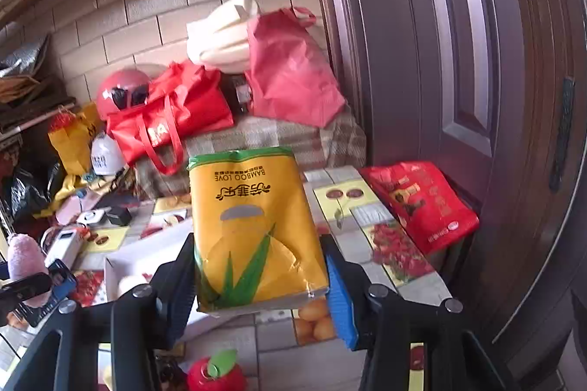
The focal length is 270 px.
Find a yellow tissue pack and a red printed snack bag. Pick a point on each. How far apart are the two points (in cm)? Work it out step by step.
Yellow tissue pack: pixel (259, 256), depth: about 10.1 cm
Red printed snack bag: pixel (416, 192), depth: about 66.9 cm
Difference across the image: about 44.4 cm
Depth difference = 66.9 - 10.1 = 56.8 cm
Total distance = sqrt(difference across the image^2 + depth difference^2) = sqrt(44.4^2 + 56.8^2) = 72.1 cm
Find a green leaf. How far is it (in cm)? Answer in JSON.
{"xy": [223, 361], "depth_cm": 25.2}
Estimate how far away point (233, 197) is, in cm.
11.4
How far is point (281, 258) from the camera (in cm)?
10.0
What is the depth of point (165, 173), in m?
0.824
